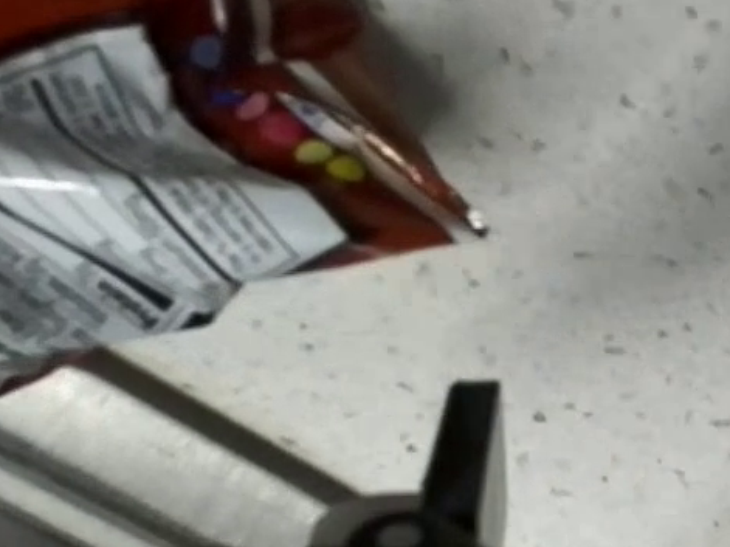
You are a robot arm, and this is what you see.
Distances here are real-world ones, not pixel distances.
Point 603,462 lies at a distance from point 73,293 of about 11.4 cm.
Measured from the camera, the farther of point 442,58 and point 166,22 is point 442,58.
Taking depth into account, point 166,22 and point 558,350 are 9.6 cm apart.
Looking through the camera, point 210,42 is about 17.5 cm away.
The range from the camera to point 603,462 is 23.0 cm.
